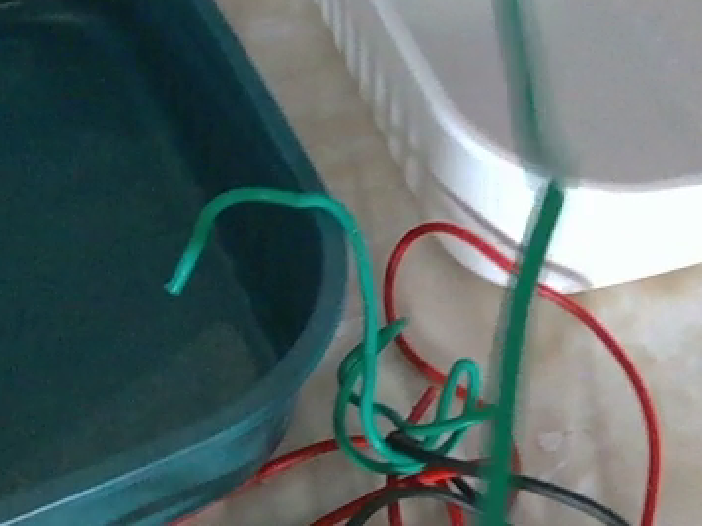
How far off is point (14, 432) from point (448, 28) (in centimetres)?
23.4

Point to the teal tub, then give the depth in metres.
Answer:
[279, 369], 0.157 metres

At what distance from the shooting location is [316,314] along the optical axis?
0.165m

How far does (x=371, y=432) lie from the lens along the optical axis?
183 mm

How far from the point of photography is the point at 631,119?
31.3 centimetres

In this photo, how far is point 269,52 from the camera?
1.055 feet

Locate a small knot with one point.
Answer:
(405, 426)

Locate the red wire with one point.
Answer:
(653, 430)

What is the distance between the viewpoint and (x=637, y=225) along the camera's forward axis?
0.709 feet

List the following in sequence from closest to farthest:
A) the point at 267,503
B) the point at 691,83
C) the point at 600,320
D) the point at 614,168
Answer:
the point at 267,503 → the point at 600,320 → the point at 614,168 → the point at 691,83

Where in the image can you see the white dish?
(675, 54)

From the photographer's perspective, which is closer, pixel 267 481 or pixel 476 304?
pixel 267 481

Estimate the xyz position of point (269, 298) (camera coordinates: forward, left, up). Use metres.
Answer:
(0.226, 0.023, -0.010)

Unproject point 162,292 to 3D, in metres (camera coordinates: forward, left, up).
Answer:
(0.242, 0.057, -0.009)

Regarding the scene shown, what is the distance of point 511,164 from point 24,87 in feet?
0.613

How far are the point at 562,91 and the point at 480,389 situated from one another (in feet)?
0.495

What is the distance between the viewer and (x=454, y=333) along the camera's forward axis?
244 mm

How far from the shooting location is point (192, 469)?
0.161 metres

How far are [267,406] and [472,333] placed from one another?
106 millimetres

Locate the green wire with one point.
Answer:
[519,259]

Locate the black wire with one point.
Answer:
[594, 507]

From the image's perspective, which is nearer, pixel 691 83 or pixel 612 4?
pixel 691 83

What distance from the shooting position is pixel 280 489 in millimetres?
209
